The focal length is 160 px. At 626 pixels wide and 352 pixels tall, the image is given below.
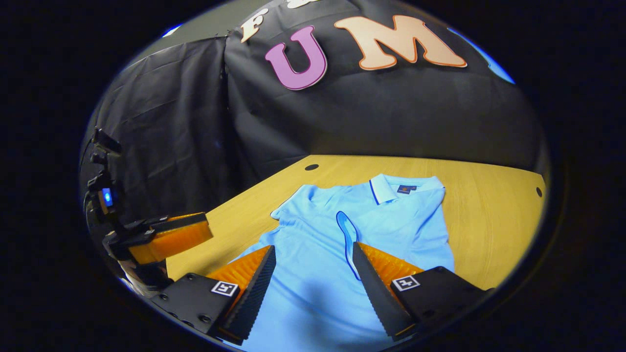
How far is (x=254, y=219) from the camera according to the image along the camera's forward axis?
0.355m

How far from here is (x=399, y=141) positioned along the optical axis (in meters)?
0.429

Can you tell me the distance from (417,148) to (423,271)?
46.1cm

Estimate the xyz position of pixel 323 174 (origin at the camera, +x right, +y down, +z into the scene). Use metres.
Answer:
(0.029, -0.019, 0.486)

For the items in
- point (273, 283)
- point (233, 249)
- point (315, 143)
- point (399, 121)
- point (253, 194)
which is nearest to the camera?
point (273, 283)

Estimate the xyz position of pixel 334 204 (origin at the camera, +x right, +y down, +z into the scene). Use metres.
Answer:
(0.046, 0.059, 0.334)

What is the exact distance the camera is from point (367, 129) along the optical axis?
1.545 ft

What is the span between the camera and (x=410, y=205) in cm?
24.7

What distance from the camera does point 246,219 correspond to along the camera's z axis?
362 millimetres

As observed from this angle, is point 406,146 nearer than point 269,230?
No

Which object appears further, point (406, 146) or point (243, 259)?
point (406, 146)

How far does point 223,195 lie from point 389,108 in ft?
2.878

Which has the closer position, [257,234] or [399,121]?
[257,234]

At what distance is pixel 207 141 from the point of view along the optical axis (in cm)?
64.4

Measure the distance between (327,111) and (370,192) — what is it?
0.357 metres

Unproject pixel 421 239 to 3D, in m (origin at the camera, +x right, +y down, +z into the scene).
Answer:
(0.158, 0.098, 0.172)

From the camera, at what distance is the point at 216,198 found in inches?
28.37

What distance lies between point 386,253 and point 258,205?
37.2 cm

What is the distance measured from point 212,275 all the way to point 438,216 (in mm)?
308

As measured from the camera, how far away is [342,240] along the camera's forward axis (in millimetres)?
229

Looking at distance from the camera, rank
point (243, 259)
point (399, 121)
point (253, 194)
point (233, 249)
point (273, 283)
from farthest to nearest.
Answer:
point (253, 194) → point (399, 121) → point (233, 249) → point (273, 283) → point (243, 259)

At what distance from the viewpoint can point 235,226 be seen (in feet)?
1.128

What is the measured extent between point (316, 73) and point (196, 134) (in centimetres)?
63.8
